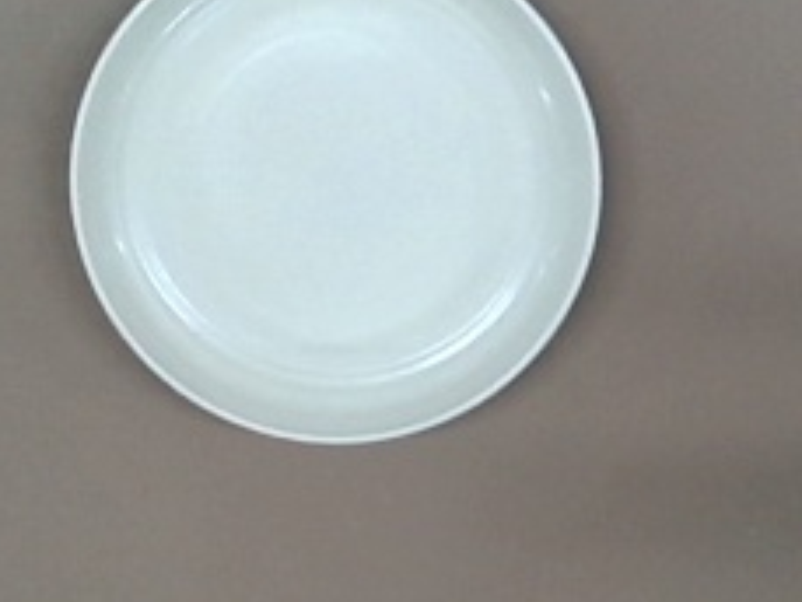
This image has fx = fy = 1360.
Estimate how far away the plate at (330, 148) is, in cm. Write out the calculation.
Physical span ~ 19.8 cm
Edge pixels: (71, 182), (600, 182)
Span in the image = 600 - 71 = 529 px
Distance from the camera = focal length * physical span / span in the image = 1360 * 19.8 / 529 = 50.9 cm
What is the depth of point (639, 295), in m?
0.54
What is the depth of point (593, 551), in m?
0.57
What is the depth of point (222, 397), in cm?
53.4
